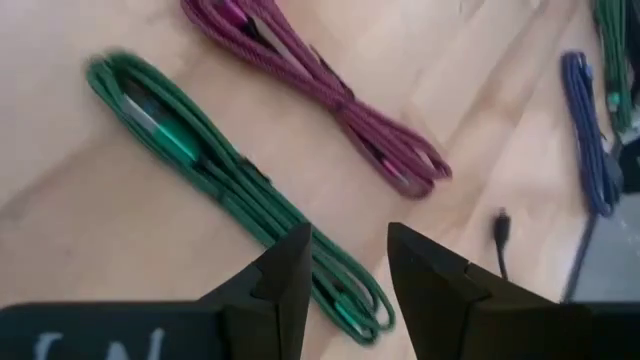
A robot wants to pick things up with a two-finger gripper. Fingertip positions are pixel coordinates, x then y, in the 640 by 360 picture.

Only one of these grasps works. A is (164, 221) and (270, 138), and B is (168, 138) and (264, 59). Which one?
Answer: A

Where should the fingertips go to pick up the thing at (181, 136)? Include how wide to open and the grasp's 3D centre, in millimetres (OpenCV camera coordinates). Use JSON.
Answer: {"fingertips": [[163, 200], [240, 123]], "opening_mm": 45, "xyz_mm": [-49, -10, 133]}

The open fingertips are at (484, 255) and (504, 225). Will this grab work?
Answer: No

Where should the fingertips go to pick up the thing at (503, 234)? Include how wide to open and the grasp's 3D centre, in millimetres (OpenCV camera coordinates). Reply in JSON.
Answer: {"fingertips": [[475, 233], [514, 238]], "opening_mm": 52, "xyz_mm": [128, 39, 238]}

